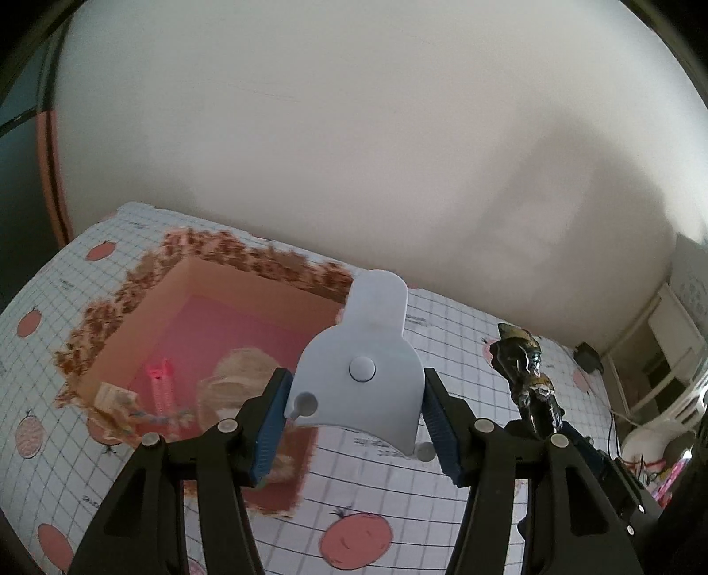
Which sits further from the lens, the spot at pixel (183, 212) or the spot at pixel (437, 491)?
the spot at pixel (183, 212)
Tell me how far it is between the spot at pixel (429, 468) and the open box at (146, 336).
roughly 367 mm
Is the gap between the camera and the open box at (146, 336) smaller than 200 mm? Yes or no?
no
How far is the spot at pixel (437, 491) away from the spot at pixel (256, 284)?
roughly 324 mm
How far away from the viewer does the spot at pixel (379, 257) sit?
roughly 545 mm
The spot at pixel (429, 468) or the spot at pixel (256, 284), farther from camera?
the spot at pixel (256, 284)
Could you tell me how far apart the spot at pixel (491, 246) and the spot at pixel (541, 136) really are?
roughly 240 mm
